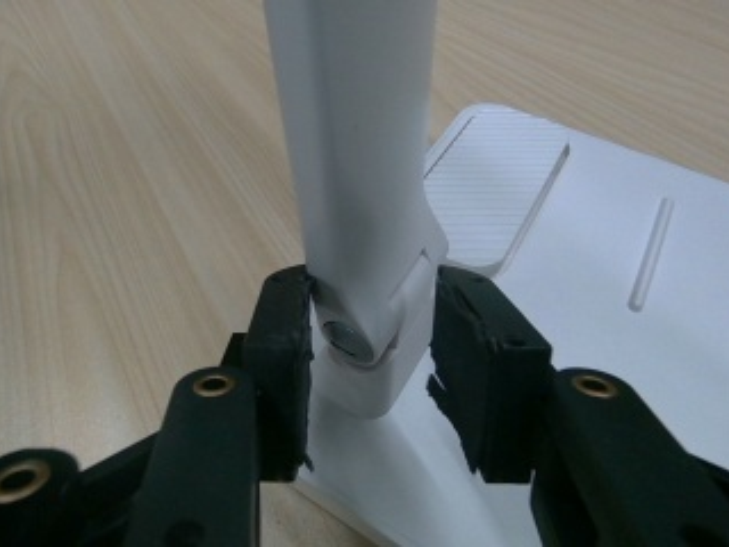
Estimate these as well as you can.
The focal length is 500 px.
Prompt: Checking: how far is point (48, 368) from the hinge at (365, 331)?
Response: About 111 mm.

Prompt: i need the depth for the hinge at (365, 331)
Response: It's 96 mm away.

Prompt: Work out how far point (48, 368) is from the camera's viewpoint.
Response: 146 mm from the camera.

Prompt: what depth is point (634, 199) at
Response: Maybe 196 mm.

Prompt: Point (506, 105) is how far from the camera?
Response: I'd estimate 246 mm.

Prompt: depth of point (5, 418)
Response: Approximately 135 mm.

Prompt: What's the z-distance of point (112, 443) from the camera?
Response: Point (112, 443) sits about 132 mm away.

